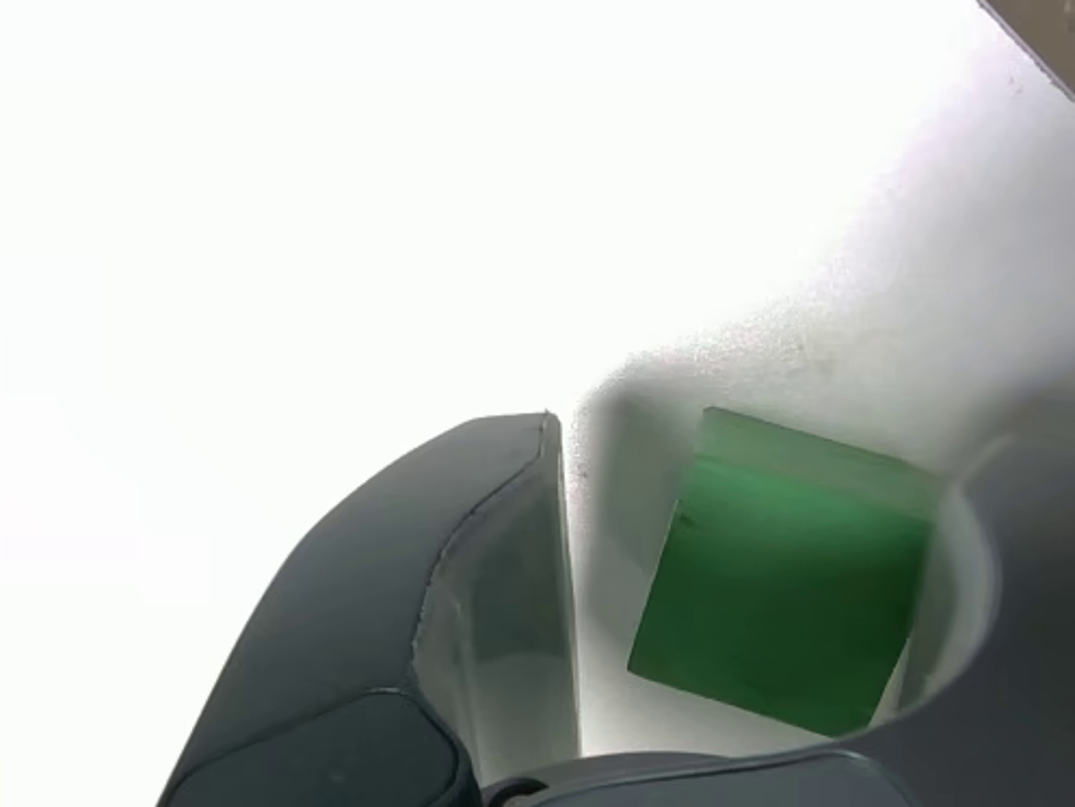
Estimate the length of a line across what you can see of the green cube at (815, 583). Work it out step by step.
True span ≈ 3.8 cm
Opposite edges: (667, 538), (913, 613)
Span in pixels = sqrt((913 - 667)^2 + (613 - 538)^2) = 257 px
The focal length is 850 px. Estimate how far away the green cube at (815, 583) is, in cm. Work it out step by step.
Distance from the camera = focal length * true span / span in pixels = 850 * 3.8 / 257 = 12.6 cm
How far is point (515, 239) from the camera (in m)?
0.16
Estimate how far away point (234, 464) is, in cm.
19.2
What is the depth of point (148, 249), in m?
0.18
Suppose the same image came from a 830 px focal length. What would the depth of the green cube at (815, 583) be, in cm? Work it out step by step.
Distance from the camera = focal length * true span / span in pixels = 830 * 3.8 / 257 = 12.3 cm
